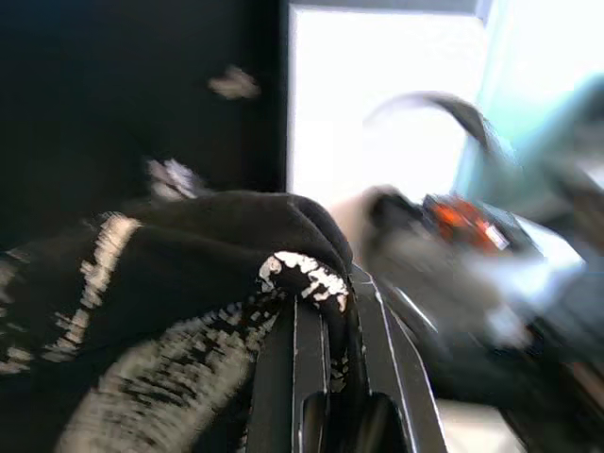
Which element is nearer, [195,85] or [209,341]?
[209,341]

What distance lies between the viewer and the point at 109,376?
4.61 inches

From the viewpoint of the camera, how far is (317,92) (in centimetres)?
94.7

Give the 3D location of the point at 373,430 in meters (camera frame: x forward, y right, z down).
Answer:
(0.069, 0.012, 0.037)

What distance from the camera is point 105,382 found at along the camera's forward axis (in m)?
0.118

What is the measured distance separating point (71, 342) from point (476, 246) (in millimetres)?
1018

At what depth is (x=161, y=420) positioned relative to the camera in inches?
4.69

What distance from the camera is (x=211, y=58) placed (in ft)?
2.865

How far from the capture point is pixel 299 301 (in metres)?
0.083

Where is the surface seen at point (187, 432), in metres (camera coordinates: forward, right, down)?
(0.116, -0.035, 0.063)

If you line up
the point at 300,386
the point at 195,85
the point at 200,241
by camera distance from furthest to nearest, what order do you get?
the point at 195,85, the point at 200,241, the point at 300,386

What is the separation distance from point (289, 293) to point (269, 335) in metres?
0.011

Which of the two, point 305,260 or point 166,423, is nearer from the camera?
point 305,260

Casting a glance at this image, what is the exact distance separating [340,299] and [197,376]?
0.056 metres

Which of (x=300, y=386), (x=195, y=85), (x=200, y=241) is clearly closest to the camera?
(x=300, y=386)

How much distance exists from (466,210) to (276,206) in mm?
1067

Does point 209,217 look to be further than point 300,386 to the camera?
Yes

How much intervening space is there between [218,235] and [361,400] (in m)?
0.055

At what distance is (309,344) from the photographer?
0.075 meters

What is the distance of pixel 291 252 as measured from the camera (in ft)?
0.298

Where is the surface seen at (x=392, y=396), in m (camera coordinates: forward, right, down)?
(0.066, 0.015, 0.030)

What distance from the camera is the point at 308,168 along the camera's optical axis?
3.379ft

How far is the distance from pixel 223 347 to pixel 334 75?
935 millimetres
